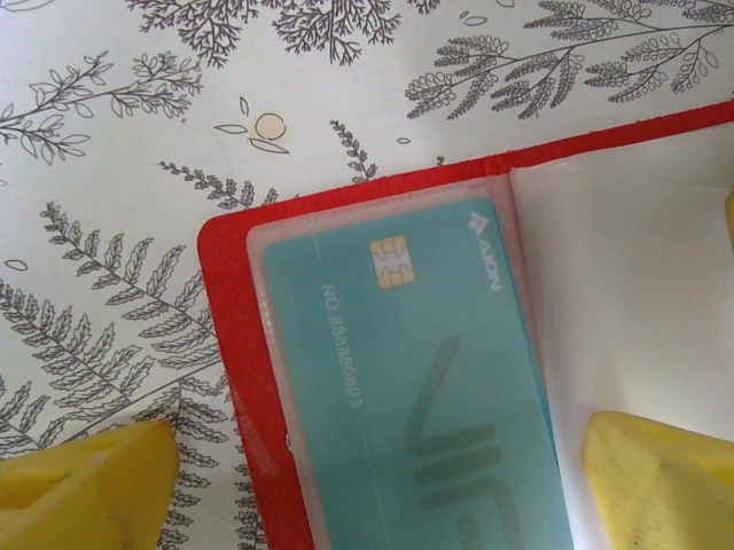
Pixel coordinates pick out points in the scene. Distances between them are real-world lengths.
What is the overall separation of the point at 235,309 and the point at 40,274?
4.8cm

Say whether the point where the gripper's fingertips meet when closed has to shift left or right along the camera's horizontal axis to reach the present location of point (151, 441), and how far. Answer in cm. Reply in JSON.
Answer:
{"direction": "left", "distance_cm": 4.4}

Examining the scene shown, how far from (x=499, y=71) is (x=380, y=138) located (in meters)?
0.037

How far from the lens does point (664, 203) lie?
0.108 meters

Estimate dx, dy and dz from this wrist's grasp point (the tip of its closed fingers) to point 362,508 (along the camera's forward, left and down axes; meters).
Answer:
(0.001, 0.003, 0.015)

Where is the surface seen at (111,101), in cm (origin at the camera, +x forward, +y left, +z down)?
(11.0, 6.4, -4.3)

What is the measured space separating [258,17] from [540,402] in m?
0.118

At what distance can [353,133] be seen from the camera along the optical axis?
0.113 metres

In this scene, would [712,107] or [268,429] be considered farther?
[712,107]

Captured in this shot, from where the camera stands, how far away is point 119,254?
0.347 feet

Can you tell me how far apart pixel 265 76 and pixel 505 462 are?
0.359 feet

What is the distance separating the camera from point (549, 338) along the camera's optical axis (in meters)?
0.103

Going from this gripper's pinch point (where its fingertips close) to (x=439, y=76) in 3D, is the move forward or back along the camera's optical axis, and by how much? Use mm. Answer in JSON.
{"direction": "forward", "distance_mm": 23}

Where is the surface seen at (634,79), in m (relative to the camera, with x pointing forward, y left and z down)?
(0.120, -0.071, -0.053)

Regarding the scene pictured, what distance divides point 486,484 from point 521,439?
0.012m

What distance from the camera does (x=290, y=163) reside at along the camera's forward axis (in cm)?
11.1

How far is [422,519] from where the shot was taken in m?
0.095

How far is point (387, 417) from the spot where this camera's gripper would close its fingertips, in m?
0.005

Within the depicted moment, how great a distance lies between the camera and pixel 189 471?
10.1 cm

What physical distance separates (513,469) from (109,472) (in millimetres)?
80

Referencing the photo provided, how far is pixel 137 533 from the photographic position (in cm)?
8.0

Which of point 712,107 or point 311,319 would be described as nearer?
point 311,319

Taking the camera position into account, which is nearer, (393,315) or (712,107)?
(393,315)

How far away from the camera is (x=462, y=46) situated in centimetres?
11.8

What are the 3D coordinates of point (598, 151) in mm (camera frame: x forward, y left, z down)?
(110, -56, -31)
